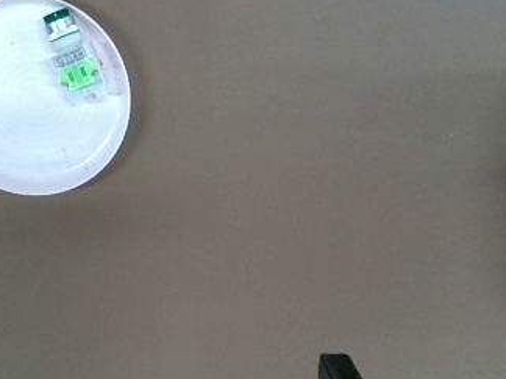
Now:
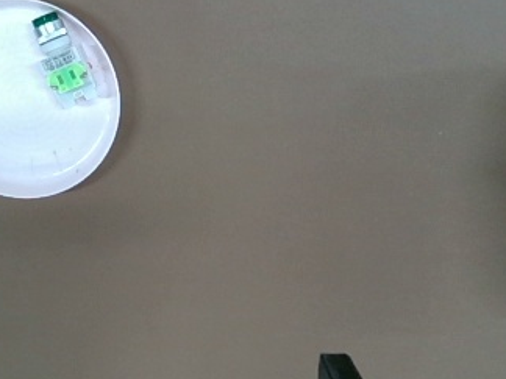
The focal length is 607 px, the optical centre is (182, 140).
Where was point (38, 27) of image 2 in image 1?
[49, 23]
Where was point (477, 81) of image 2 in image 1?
[488, 83]
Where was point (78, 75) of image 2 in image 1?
[89, 72]
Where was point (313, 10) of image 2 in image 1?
[325, 9]
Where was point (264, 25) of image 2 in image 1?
[276, 24]
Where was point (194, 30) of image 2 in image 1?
[206, 28]
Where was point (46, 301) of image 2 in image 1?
[52, 299]
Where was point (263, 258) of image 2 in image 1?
[271, 258]
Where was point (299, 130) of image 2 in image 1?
[309, 130]
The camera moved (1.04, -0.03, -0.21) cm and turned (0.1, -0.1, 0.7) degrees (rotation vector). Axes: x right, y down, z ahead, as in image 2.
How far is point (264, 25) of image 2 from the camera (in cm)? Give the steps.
In image 1: (276, 24)
Lens distortion: small
With the camera's turn undone = (276, 24) rotated by (-0.1, 0.1, -0.7) degrees = (276, 24)
Shift in x = 276 - 264 = 12 px
Pixels from centre = 276 - 182 = 94 px
Depth = (focal length * move right - pixels from centre * move ahead) / shift = (607 * 1.04 - 94 * (-0.21)) / 12 = (631.28 - (-19.74)) / 12 = 651.02 / 12 = 54.3 cm
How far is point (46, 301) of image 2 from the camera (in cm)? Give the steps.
In image 1: (52, 299)
Lens distortion: small
With the camera's turn undone = (52, 299) rotated by (-0.1, 0.1, -0.7) degrees = (55, 302)
Shift in x = 55 - 46 = 9 px, too small to triangulate
Depth ~ 61.4 cm
